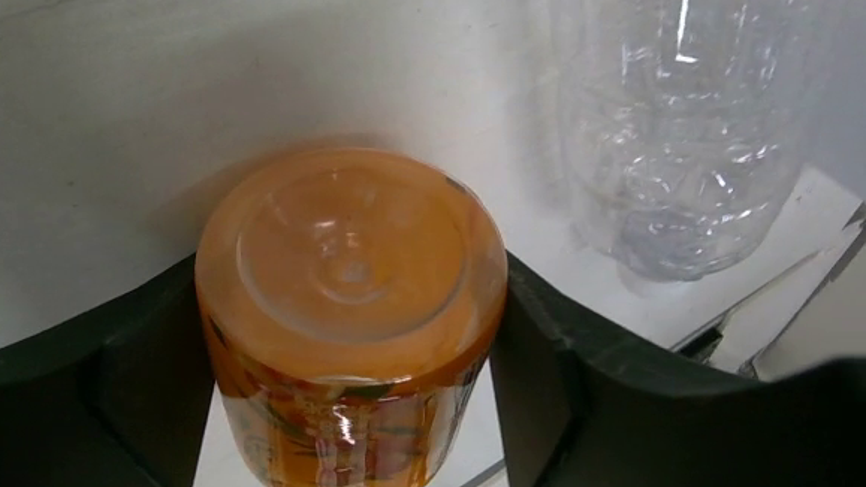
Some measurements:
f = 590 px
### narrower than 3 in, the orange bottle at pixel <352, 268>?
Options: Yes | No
Yes

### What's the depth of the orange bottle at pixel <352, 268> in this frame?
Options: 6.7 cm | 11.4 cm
11.4 cm

